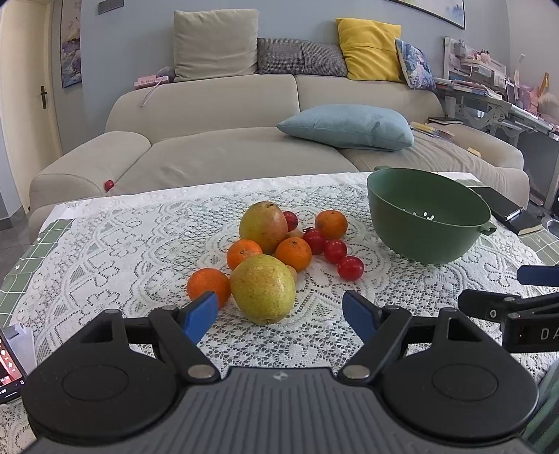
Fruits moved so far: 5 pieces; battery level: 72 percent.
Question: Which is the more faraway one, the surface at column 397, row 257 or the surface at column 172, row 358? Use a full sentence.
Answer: Between the surface at column 397, row 257 and the surface at column 172, row 358, the greater distance from the camera belongs to the surface at column 397, row 257.

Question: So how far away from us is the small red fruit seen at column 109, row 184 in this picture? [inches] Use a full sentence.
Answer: From the viewpoint of this photo, the small red fruit seen at column 109, row 184 is 26.0 inches away.

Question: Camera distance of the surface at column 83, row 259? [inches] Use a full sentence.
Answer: Along the camera's viewing axis, the surface at column 83, row 259 is 13.3 inches out.

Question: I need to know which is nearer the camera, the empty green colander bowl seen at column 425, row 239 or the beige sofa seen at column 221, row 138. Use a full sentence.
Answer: Comparing the empty green colander bowl seen at column 425, row 239 and the beige sofa seen at column 221, row 138, the smaller distance from the camera belongs to the empty green colander bowl.

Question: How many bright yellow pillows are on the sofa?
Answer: There is one bright yellow pillow.

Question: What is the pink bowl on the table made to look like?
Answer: The bowl is dark green, not pink.

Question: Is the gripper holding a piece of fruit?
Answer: No, it isn't holding anything.

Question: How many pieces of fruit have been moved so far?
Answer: 5 pieces of fruit have been moved so far.

